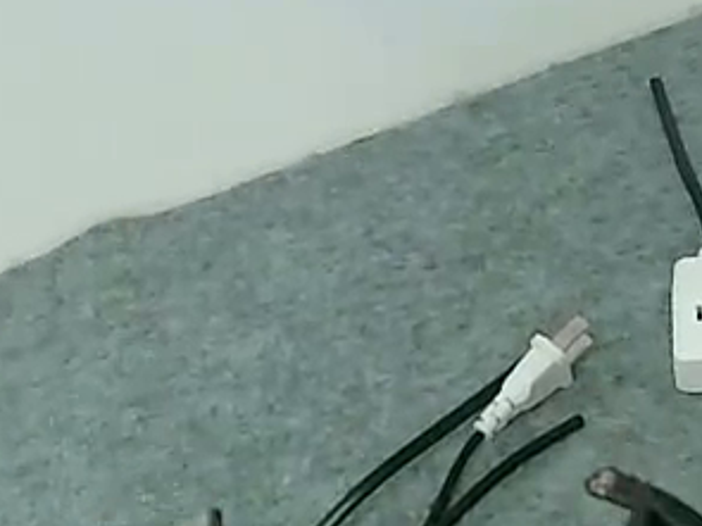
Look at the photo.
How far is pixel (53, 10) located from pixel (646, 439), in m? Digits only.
0.301

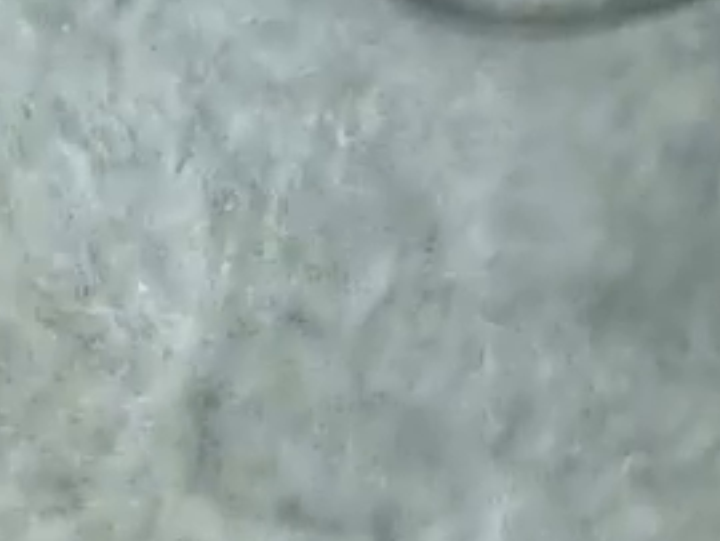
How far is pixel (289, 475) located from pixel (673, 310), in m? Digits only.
0.072

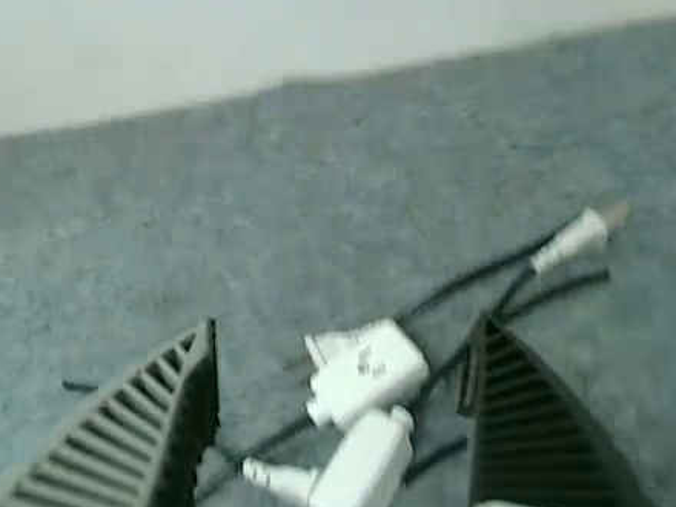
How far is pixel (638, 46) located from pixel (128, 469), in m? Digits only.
0.464

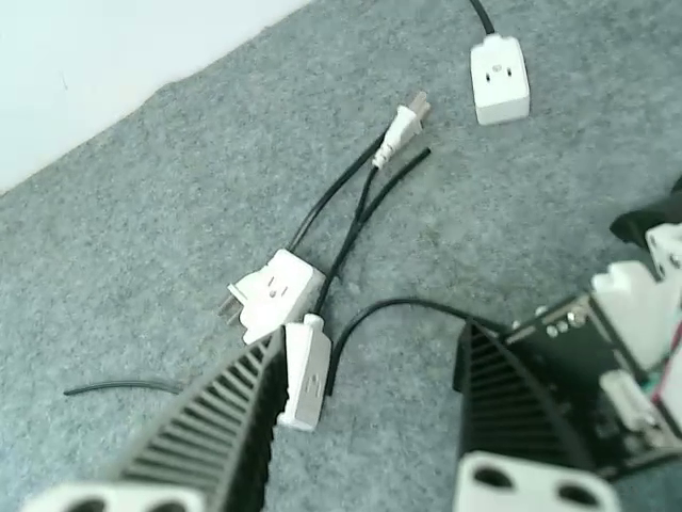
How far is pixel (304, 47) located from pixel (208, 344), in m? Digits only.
0.252

